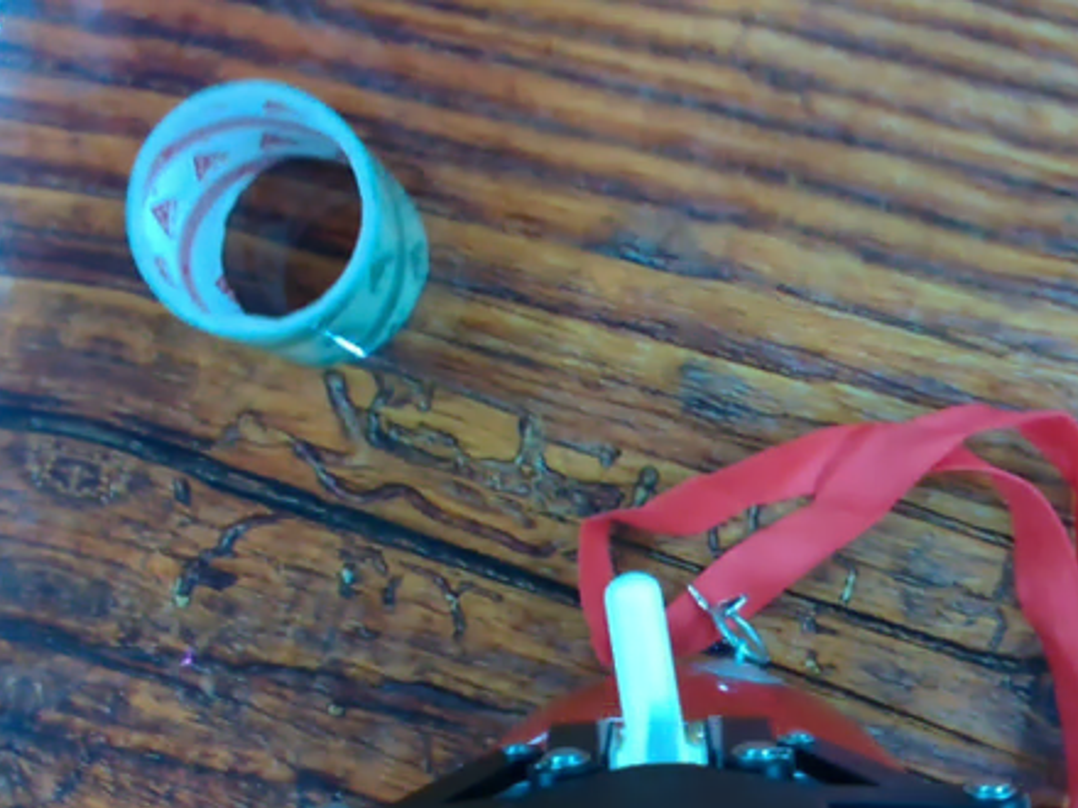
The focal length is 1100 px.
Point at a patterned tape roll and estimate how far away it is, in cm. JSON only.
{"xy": [248, 126], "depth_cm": 40.0}
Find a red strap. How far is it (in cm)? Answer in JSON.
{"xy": [851, 466], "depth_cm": 40.9}
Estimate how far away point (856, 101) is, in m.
0.429
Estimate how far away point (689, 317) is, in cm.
42.8
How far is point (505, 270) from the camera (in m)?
0.432
